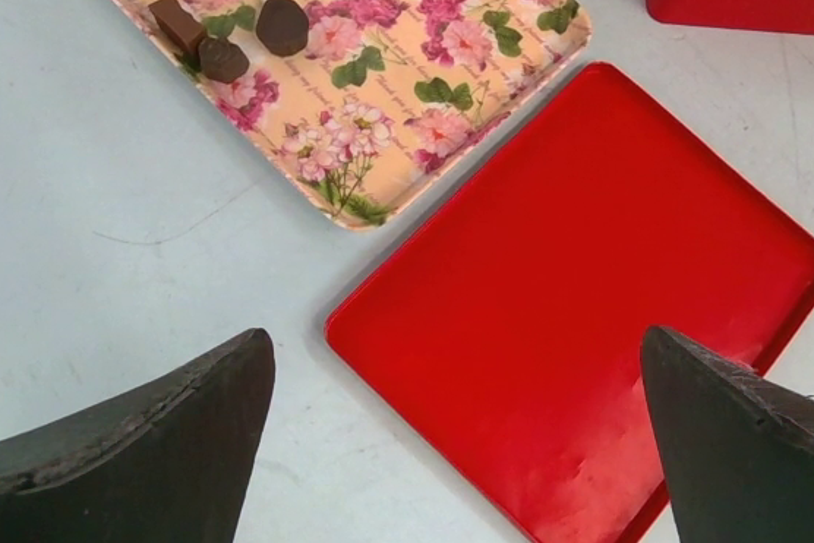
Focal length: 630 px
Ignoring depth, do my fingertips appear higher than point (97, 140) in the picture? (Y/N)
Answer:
N
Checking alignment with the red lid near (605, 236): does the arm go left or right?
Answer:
right
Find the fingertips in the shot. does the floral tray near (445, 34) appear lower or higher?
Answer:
higher
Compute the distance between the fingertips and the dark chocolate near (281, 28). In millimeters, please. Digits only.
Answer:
291
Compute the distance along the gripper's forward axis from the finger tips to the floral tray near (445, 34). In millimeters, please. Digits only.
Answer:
288
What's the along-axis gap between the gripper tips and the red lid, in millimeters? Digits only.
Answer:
172
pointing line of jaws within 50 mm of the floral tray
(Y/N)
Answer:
N
